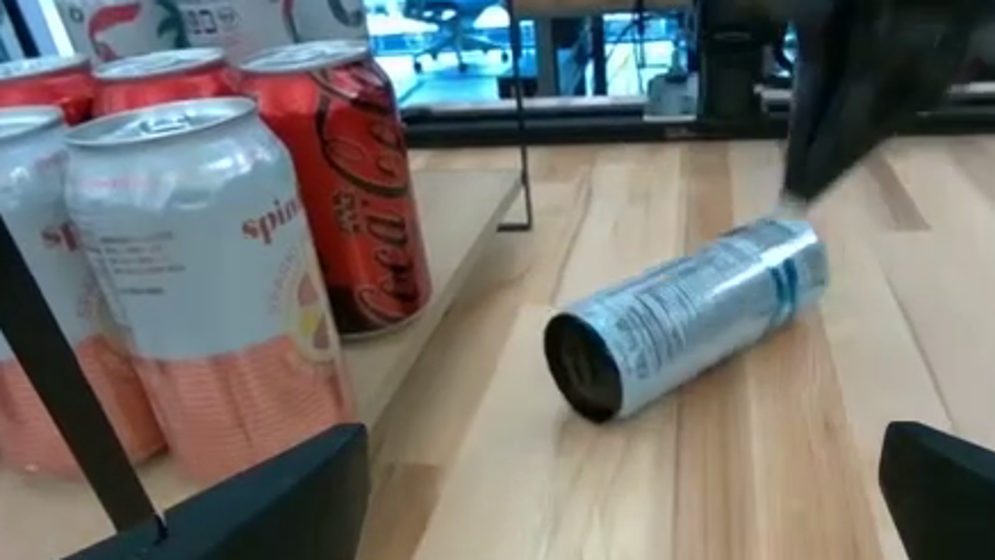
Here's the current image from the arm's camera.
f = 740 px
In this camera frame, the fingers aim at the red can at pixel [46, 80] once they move up.
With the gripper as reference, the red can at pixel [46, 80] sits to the left.
